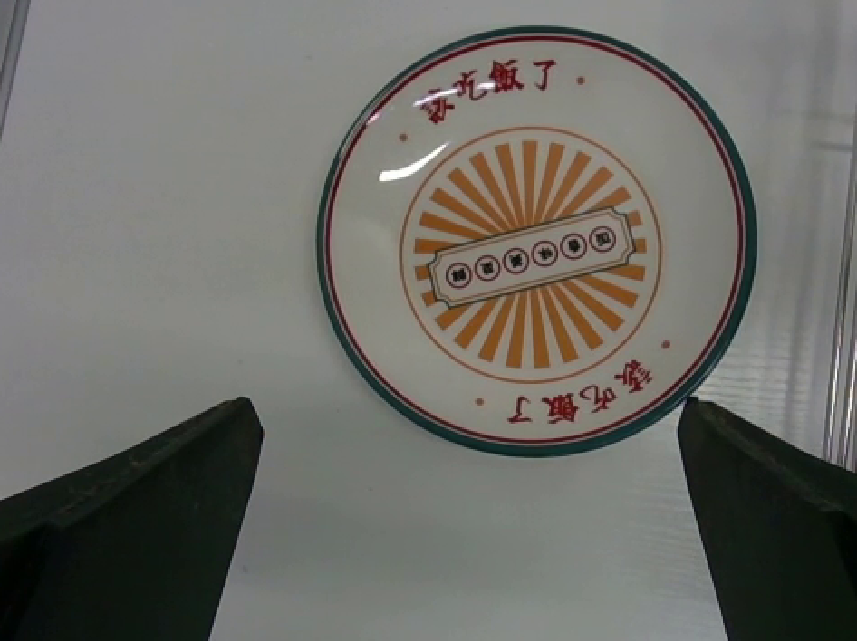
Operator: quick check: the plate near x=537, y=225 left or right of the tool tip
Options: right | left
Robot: right
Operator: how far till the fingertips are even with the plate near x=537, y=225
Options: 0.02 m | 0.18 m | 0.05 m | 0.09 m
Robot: 0.18 m
